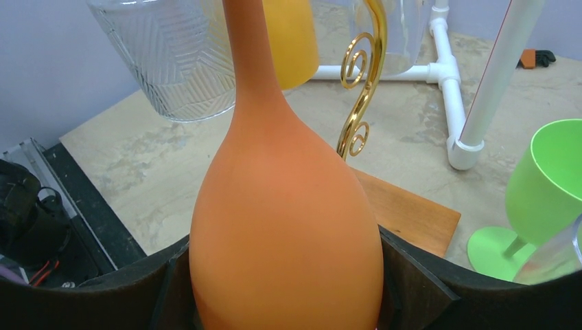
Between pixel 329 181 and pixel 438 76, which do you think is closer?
pixel 329 181

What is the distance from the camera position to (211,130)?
528 mm

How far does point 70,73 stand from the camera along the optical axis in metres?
0.568

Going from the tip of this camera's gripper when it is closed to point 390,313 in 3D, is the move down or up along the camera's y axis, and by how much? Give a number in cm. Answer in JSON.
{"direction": "down", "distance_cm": 2.3}

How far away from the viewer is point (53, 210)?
435 millimetres

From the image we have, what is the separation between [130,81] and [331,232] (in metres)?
0.715

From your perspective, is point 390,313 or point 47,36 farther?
point 47,36

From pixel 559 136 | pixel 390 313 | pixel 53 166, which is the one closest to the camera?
pixel 390 313

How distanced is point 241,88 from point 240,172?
0.87 inches

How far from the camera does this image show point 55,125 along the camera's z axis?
1.932 feet

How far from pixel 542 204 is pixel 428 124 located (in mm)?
275

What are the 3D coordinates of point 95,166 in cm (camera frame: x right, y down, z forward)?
(-34.9, -0.5, 51.3)

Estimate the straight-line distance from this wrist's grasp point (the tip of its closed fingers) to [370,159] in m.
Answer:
0.312

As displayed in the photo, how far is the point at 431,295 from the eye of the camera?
0.240ft

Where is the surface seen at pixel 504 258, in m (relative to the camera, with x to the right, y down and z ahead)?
(0.226, 0.096, 0.320)

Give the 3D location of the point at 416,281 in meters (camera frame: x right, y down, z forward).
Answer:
(0.033, 0.031, 0.081)

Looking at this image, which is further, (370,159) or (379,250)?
(370,159)

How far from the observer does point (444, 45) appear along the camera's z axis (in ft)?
1.786

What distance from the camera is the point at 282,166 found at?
0.258ft

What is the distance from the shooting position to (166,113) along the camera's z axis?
175mm

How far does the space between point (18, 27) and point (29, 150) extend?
21.7cm

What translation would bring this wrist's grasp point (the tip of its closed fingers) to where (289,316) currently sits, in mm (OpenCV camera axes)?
(0, 14, -68)

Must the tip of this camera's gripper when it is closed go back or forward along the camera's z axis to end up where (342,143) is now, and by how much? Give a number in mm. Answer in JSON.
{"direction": "forward", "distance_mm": 95}

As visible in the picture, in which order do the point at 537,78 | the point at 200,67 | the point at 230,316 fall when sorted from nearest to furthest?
the point at 230,316 → the point at 200,67 → the point at 537,78

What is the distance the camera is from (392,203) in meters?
0.365

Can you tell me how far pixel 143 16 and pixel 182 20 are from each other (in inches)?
0.63

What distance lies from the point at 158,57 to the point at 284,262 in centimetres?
12.3
